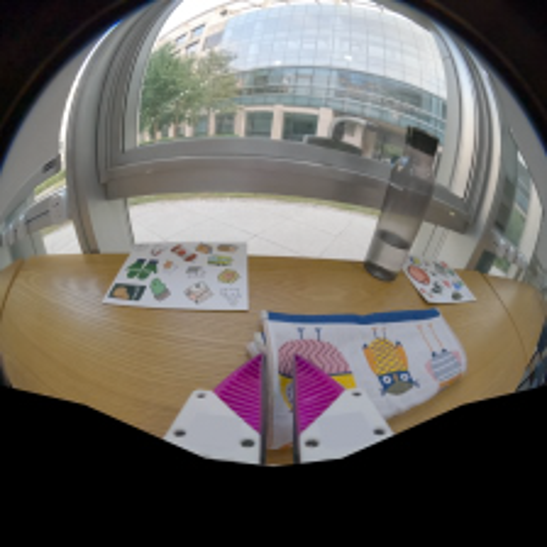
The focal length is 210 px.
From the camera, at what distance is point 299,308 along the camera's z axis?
0.861 ft

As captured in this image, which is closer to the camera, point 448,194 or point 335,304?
point 335,304

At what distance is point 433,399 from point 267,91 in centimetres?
52.7

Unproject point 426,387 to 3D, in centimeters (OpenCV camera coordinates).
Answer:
(16.7, 12.5, 16.0)

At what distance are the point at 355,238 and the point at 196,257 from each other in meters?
2.393

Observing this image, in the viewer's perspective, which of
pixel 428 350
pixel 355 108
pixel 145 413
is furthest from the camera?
pixel 355 108

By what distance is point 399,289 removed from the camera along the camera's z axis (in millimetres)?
313

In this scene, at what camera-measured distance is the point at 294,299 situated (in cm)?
27.5

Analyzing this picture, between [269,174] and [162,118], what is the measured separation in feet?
0.823

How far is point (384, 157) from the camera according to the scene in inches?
13.87

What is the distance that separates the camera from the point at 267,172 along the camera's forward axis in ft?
1.080

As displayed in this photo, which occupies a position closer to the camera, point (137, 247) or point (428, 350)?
point (428, 350)

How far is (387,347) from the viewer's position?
0.688ft

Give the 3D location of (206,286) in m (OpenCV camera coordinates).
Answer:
(-0.090, 0.019, 0.274)

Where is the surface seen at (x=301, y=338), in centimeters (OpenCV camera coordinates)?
(2.9, 6.9, 21.7)

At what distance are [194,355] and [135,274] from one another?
0.566 ft

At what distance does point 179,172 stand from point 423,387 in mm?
462

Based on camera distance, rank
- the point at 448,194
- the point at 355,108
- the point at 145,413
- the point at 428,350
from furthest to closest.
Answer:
the point at 448,194, the point at 355,108, the point at 428,350, the point at 145,413

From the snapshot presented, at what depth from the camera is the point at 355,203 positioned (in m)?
0.381

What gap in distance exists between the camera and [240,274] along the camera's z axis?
30.0 cm

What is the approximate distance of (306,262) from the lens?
0.344 metres

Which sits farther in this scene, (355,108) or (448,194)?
(448,194)

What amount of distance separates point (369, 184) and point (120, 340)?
1.463ft
